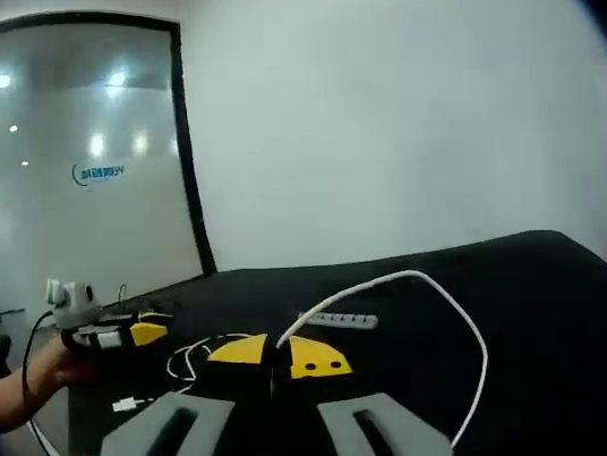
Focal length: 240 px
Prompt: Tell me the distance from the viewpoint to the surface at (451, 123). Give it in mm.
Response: 425

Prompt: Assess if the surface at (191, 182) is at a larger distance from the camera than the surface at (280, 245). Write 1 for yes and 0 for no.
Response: 1

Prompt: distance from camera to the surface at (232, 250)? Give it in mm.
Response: 943

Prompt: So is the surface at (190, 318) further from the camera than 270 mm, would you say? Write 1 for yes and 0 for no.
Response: 1

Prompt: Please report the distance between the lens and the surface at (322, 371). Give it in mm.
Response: 76

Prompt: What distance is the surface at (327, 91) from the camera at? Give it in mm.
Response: 582

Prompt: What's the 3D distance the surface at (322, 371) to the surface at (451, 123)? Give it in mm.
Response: 557

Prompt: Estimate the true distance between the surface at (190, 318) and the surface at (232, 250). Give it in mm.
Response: 518

